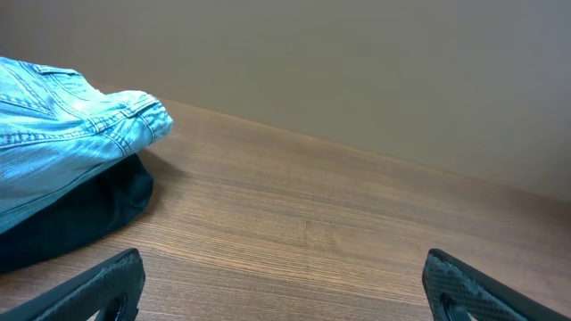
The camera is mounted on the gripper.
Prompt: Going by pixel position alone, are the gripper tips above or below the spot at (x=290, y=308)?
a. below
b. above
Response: b

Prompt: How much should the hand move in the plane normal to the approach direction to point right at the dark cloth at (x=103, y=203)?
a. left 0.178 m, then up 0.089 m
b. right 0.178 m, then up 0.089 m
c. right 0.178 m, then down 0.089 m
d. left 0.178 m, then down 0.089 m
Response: d

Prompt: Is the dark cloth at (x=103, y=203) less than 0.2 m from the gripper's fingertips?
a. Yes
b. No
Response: b

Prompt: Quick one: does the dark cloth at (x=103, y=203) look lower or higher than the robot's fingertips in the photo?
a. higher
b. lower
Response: a

